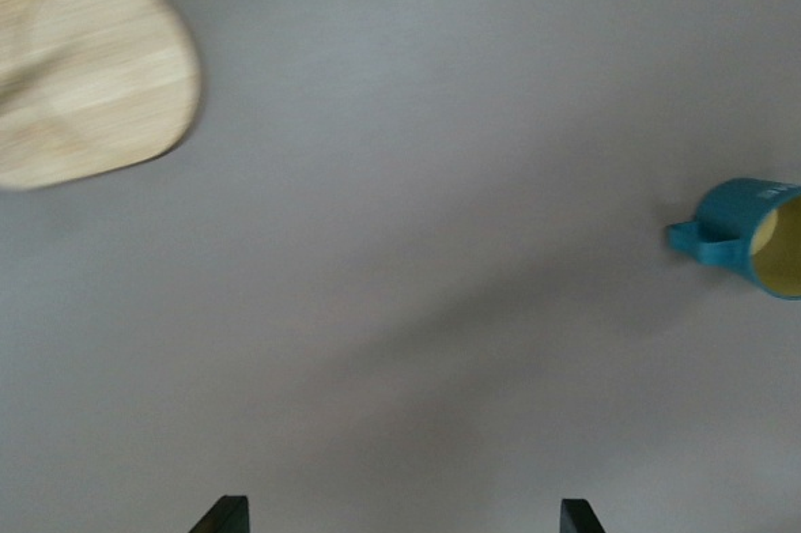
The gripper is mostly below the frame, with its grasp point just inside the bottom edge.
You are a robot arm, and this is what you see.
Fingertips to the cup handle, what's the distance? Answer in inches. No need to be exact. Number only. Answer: 14
